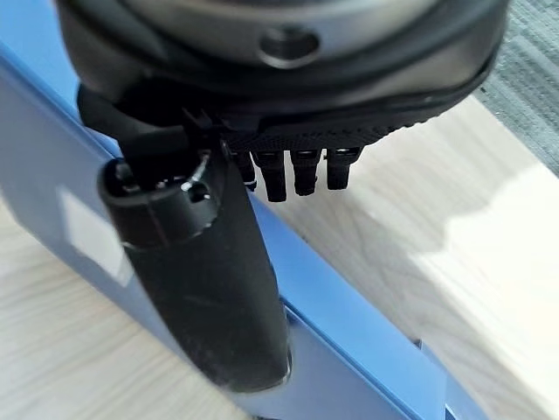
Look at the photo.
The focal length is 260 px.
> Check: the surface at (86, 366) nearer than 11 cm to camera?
No.
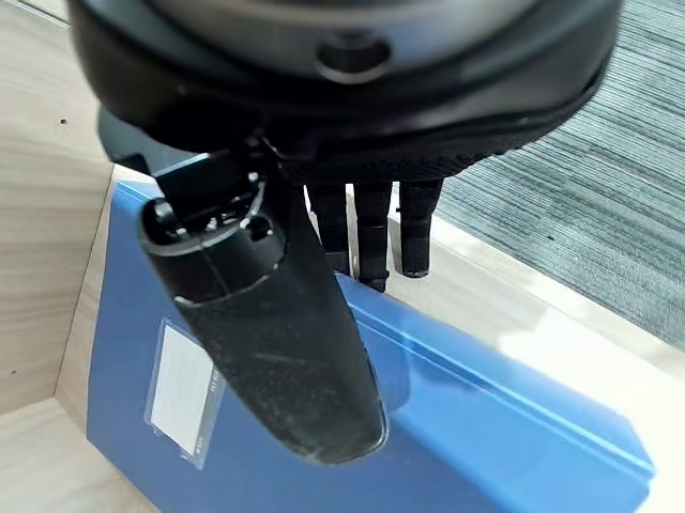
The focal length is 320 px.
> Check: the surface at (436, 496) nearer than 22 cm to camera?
Yes.
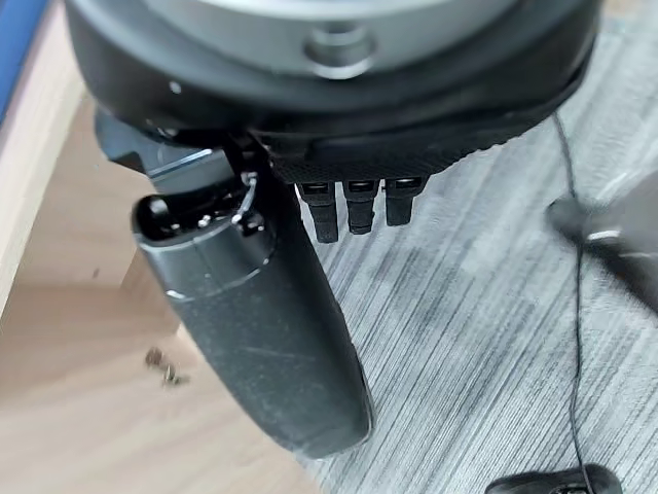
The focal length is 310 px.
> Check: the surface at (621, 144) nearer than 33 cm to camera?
No.
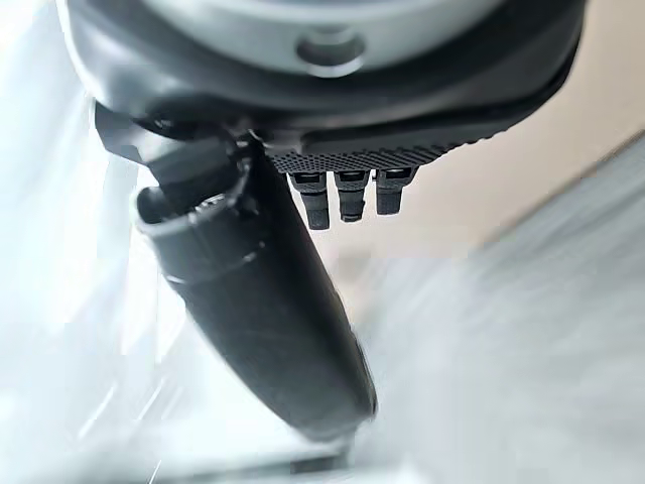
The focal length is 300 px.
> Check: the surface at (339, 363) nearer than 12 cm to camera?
Yes.
